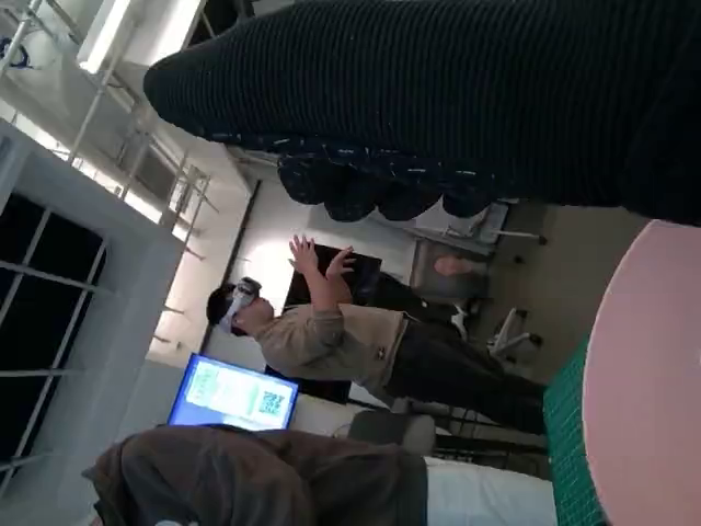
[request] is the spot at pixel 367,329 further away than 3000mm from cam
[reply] No
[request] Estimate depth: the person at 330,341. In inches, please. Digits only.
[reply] 59.7
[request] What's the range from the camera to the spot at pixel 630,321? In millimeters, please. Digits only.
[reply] 254
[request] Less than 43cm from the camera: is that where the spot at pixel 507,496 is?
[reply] No
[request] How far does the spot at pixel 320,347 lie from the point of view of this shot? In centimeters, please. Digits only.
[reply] 154.1
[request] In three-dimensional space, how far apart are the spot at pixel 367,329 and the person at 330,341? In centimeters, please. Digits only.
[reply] 17.9
